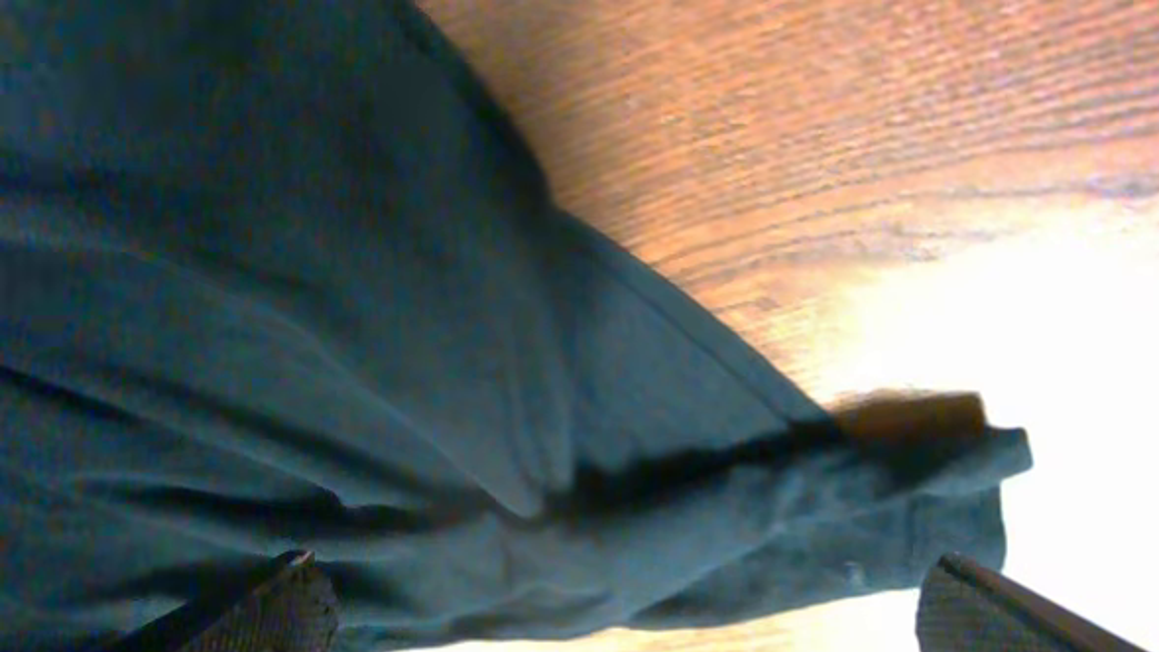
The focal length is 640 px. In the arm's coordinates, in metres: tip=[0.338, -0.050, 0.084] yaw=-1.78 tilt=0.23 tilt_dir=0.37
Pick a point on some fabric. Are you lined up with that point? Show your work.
Fabric: at (347, 363)
Where the gripper would land: (666, 400)
Error right in the image ~ -0.096 m
Error up in the image ~ 0.007 m
Image right, in the arm's axes = (cos(yaw), sin(yaw)) = (cos(-1.78), sin(-1.78)) = (-0.208, -0.978)
Image up, in the arm's axes = (-sin(yaw), cos(yaw)) = (0.978, -0.208)
Move = error right * image right + error up * image up = -0.096 * (-0.208, -0.978) + 0.007 * (0.978, -0.208) = (0.027, 0.092) m
Target = tip + move = (0.338, -0.050) + (0.027, 0.092) = (0.365, 0.042) m
Length of the move = sqrt(0.027**2 + 0.092**2) = 0.096 m
Lined up (within 0.02 m)? 0.096 >= 0.02, so no
